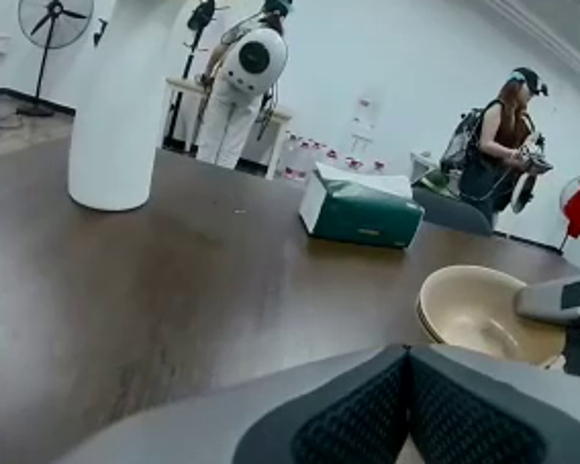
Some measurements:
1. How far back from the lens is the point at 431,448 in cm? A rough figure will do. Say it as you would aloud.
eight centimetres
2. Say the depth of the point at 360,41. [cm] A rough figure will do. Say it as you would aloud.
two hundred fifty-seven centimetres
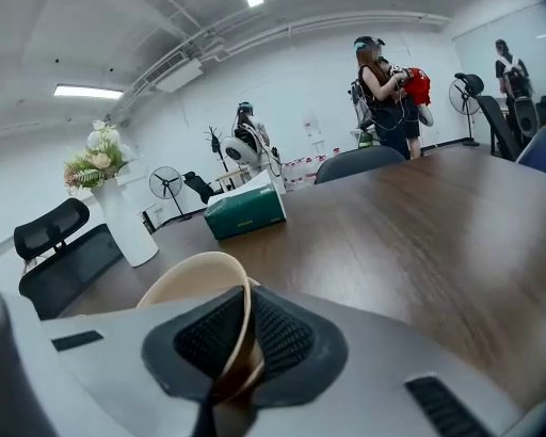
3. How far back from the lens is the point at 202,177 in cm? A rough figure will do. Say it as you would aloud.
three hundred five centimetres
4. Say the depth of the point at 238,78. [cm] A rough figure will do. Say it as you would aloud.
two hundred twenty-one centimetres
